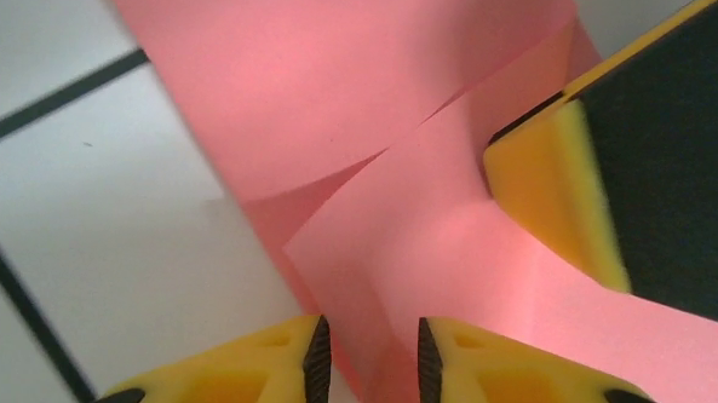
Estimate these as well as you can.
Align with the pink paper at pixel [311, 10]: left or right? left
The pink paper at pixel [311, 10]: still ahead of the fingertips after they advance 3 cm in the direction they face? True or false? true
